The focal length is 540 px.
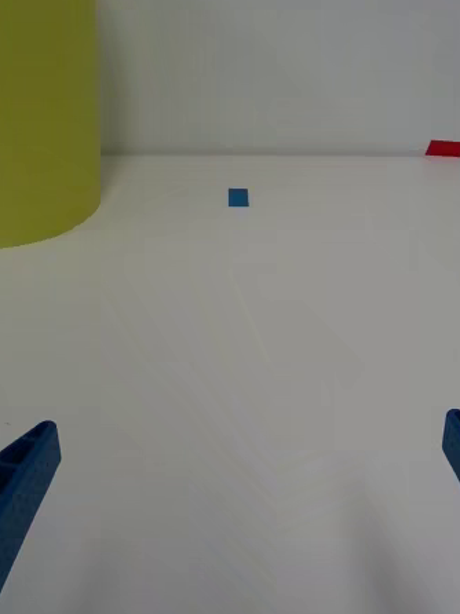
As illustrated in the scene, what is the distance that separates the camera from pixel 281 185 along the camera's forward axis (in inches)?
21.35

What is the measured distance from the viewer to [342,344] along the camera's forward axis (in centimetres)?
35.3

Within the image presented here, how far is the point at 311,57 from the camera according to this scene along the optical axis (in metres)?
0.54

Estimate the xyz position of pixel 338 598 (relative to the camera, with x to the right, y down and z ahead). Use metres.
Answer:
(0.045, 0.122, 0.230)

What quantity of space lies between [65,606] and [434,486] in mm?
177

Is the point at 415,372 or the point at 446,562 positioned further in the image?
the point at 415,372

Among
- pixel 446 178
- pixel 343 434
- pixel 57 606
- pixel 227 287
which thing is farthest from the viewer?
pixel 446 178

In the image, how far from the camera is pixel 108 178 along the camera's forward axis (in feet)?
1.85

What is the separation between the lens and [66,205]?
0.46m

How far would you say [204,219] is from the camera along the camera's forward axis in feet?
1.60

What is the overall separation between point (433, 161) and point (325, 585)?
19.12 inches

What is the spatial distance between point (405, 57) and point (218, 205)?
0.25m

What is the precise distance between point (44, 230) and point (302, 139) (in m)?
0.30

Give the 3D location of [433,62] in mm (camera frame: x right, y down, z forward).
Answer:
(208, -251, 531)

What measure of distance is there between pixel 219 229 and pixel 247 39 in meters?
0.21

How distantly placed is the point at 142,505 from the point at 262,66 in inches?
17.75

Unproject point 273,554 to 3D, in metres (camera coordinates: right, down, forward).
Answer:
(0.019, 0.110, 0.246)

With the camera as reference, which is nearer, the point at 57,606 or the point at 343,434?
the point at 57,606

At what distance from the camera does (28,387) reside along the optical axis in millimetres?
331

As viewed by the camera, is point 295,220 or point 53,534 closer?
point 53,534

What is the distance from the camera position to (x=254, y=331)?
367 millimetres

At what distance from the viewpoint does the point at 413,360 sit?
1.113 feet

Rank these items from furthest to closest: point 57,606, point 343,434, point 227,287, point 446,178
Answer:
point 446,178 > point 227,287 > point 343,434 > point 57,606
